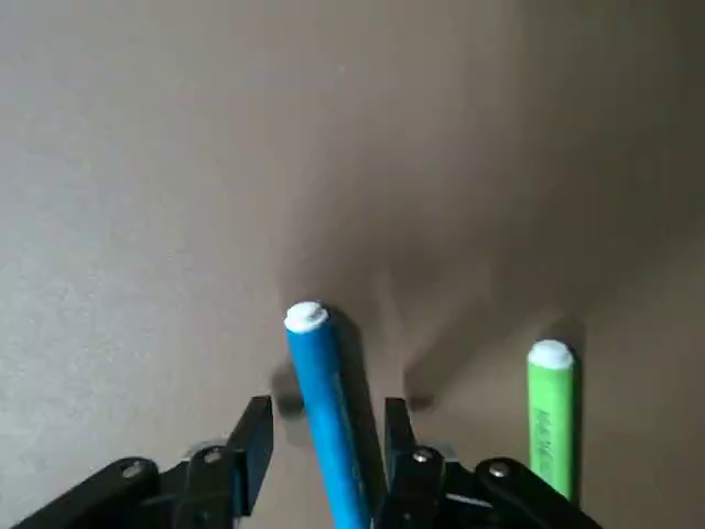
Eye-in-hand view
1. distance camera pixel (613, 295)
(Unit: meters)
Roughly 0.158 m.
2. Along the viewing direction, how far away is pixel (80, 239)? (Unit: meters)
It's about 0.138 m away.
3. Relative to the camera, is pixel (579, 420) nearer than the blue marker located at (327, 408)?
no
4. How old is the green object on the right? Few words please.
Can't tell from a photo.
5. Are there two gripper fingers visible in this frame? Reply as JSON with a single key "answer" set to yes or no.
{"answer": "yes"}
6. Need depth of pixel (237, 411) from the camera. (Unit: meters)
About 0.159 m from the camera.
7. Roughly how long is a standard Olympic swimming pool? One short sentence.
An Olympic swimming pool is 50 metres long.
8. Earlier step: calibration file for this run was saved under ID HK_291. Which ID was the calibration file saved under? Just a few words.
Saved under HK_291.
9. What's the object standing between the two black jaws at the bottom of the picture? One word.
Marker
